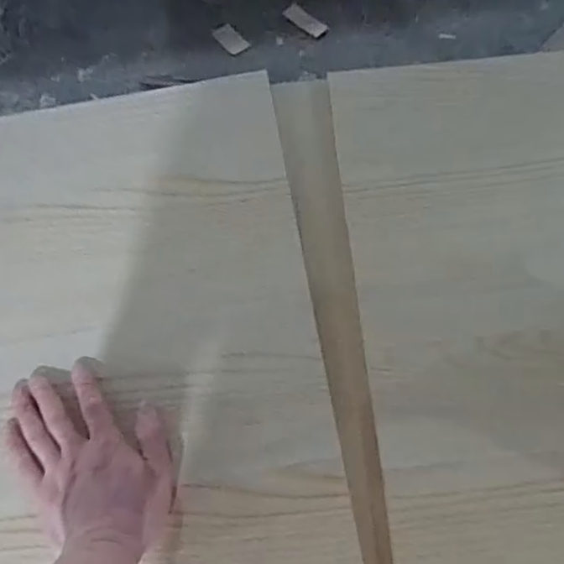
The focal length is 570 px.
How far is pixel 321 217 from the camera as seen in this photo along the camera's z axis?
23.01 inches

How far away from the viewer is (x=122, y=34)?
1.551 metres

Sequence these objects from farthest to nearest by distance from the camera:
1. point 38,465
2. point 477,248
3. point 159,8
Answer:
point 159,8 > point 477,248 > point 38,465

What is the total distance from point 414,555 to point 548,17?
5.183 feet

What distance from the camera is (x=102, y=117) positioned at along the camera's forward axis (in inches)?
23.38

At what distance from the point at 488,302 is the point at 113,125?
0.419 metres

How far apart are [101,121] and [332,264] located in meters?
0.282

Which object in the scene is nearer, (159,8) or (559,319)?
(559,319)

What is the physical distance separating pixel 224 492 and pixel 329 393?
127 mm

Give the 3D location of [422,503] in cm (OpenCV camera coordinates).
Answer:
(12.2, 19.2, 49.6)

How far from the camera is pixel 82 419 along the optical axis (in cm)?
50.9

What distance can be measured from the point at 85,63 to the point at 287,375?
129.8cm

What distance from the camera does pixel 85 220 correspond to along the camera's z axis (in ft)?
1.999

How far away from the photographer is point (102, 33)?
154.6 centimetres

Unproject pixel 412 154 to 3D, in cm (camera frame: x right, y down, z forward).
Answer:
(14.0, -13.7, 61.7)

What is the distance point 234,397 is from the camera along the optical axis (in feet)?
1.724

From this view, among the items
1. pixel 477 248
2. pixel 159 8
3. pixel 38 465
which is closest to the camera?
pixel 38 465

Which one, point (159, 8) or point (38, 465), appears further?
point (159, 8)

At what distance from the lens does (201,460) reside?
0.507 metres

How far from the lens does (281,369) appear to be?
534mm

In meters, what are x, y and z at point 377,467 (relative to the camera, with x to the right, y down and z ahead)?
(0.084, 0.164, 0.507)

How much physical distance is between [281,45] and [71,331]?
1.197 m

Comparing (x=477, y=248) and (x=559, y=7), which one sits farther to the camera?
(x=559, y=7)
